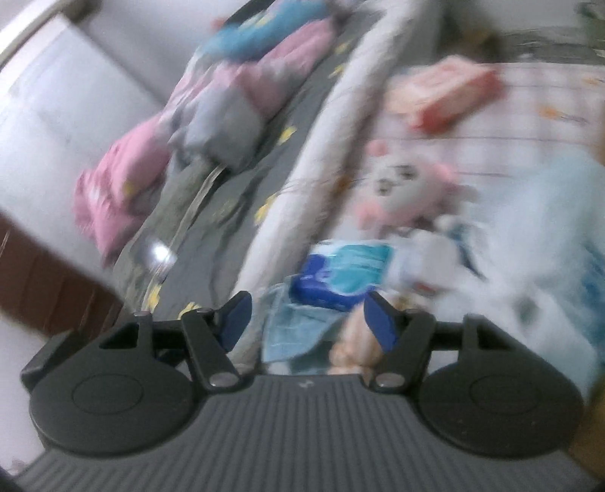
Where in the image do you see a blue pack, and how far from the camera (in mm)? (x=340, y=276), 313 mm
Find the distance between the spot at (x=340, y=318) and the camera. 291 mm
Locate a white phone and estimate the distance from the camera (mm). not in view
